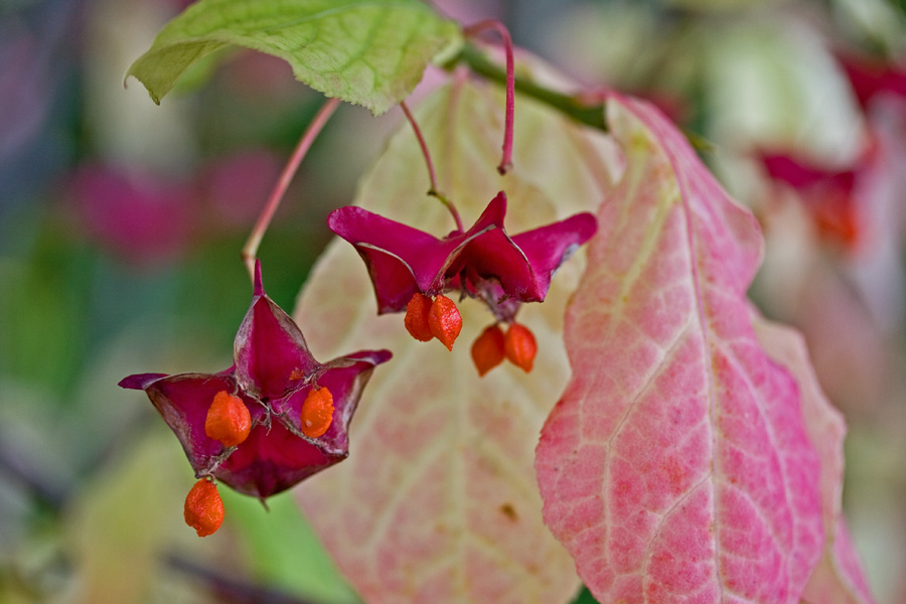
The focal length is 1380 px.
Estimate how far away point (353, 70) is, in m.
0.16
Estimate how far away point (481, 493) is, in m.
0.20
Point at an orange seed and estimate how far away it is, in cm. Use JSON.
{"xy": [228, 420], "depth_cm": 15.2}
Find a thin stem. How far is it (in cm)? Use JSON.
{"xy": [284, 183], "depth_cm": 17.9}
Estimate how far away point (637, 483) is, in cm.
16.4
